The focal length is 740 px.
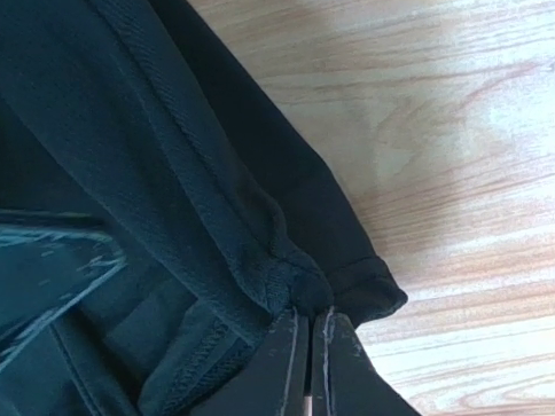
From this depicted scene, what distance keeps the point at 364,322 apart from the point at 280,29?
10.0 cm

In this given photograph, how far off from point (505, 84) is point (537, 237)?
5.1cm

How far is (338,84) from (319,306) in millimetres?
86

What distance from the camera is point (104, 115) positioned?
0.23 m

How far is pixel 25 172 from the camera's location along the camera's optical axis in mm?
267

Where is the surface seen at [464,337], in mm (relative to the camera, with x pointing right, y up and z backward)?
(65, -45, -251)

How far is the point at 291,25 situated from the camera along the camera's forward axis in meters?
0.23

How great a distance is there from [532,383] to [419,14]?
0.13 meters

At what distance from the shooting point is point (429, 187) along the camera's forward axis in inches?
9.35

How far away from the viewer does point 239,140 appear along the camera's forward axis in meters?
0.24

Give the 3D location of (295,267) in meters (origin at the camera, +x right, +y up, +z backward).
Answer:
(0.005, -0.015, -0.189)

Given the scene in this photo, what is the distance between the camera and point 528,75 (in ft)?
0.72

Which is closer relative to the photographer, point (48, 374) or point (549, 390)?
point (549, 390)

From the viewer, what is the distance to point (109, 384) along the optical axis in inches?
10.96

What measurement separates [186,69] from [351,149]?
0.06 m

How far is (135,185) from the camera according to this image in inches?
8.97

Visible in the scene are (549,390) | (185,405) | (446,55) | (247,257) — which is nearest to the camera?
(247,257)

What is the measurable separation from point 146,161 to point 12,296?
57 mm

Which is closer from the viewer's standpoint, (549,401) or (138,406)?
(549,401)

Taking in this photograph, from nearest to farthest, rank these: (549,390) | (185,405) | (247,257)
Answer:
(247,257) < (549,390) < (185,405)

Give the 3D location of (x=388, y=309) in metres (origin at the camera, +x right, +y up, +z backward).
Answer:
(0.038, -0.035, -0.247)

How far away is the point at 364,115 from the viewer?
9.28 inches

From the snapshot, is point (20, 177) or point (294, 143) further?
point (20, 177)
